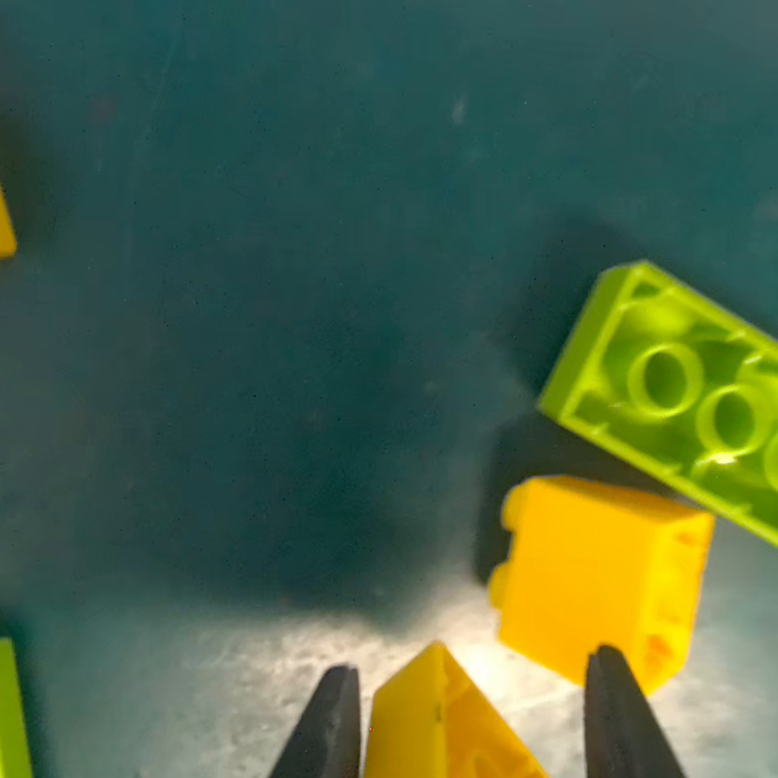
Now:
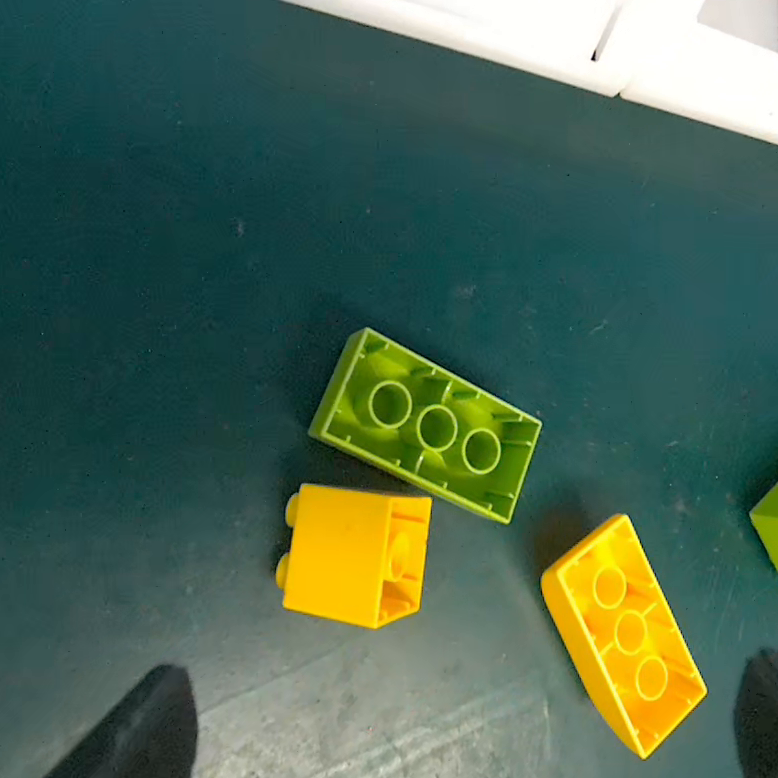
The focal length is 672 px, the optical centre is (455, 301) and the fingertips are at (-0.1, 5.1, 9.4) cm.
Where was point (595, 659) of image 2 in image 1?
out of view
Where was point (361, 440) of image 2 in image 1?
[620, 427]
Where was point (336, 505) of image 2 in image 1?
[580, 515]
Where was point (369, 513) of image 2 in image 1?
[628, 543]
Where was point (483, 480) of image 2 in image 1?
out of view
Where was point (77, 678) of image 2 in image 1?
[245, 678]
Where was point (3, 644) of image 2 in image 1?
[166, 629]
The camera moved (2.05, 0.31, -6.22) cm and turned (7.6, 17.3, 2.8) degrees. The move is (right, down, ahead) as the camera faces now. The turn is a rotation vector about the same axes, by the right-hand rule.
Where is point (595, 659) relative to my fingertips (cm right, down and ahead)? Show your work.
Match in image 1: out of view, so can't triangulate
Estimated depth ~ 21.1 cm
Right of the camera ~ 4.4 cm
Down from the camera ~ 10.4 cm
From the fingertips = (right, down, depth) - fingertips = (4.4, 10.4, 21.1) - (-0.1, 5.1, 9.4) = (4.5, 5.3, 11.7) cm
Between the fingers? no
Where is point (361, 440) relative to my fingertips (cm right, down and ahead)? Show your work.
Match in image 1: (620, 427)
Lens distortion: small
Corrected for the turn = (620, 427) rotated by (-7.6, -17.3, -2.8) degrees = (424, 514)
Disparity in y = 514 - 440 = 74 px
Pixels from centre = 514 - 301 = 213 px
Depth = (focal length * move down - pixels from centre * move ahead) / disparity = (672 * 0.31 - 213 * (-6.22)) / 74 = (208.32 - (-1324.86)) / 74 = 1533.18 / 74 = 20.7 cm
Right of the camera ~ -2.9 cm
Down from the camera ~ 4.0 cm
From the fingertips = (right, down, depth) - fingertips = (-2.9, 4.0, 20.7) - (-0.1, 5.1, 9.4) = (-2.8, -1.1, 11.3) cm
Between the fingers? no
